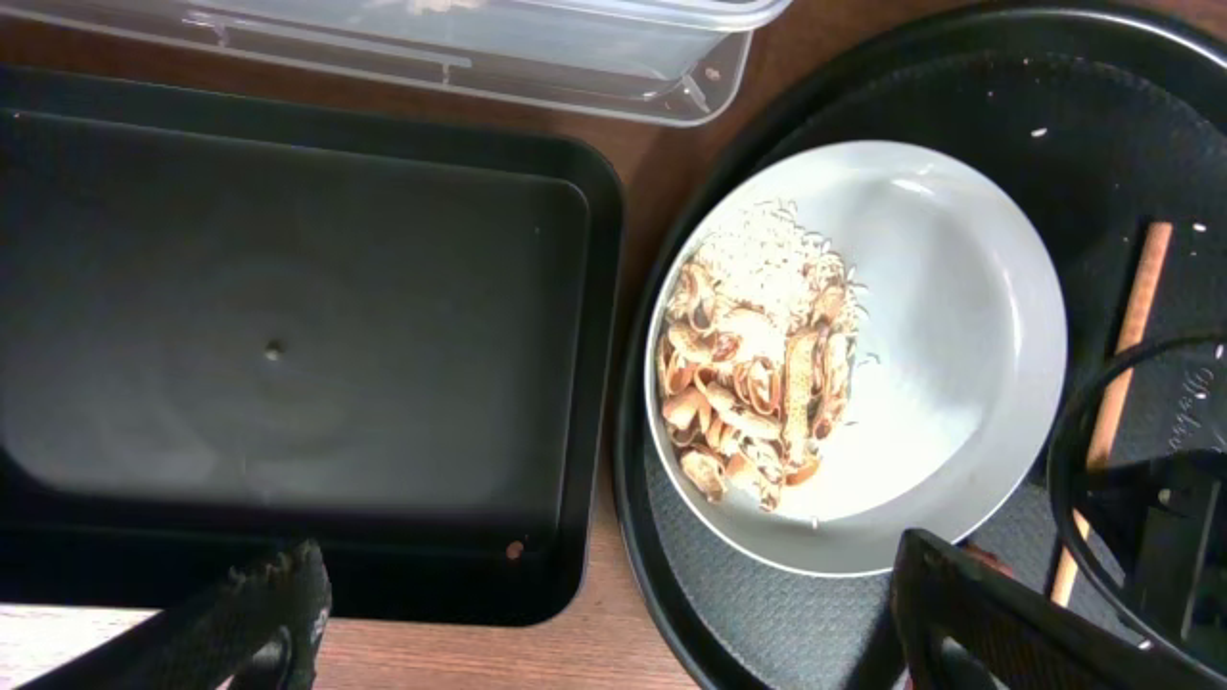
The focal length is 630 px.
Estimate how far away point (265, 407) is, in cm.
25.8
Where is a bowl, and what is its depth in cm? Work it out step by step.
Position in the image: (930, 451)
Opposite edges: (855, 142), (855, 574)
Size in pixels = 574 - 142 = 432 px
True size ≈ 18.6 cm
Depth = focal length * true size / size in pixels = 630 * 18.6 / 432 = 27.1 cm
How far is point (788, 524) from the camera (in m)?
0.283
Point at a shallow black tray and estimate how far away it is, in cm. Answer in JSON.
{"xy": [309, 280], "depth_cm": 25.3}
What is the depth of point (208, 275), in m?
0.248
